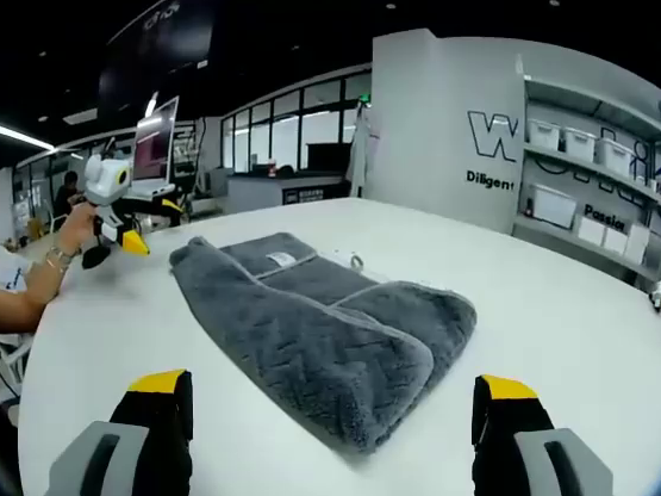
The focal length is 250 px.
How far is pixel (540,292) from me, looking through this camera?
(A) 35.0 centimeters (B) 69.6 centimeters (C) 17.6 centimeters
A
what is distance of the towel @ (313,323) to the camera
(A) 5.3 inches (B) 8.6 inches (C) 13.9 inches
B
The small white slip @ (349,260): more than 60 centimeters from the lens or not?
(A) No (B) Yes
A
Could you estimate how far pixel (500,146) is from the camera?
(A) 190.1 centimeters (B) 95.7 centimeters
A
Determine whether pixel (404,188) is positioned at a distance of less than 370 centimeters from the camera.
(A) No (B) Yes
B
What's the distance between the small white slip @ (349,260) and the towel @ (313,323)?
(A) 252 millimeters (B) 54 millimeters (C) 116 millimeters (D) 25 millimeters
A
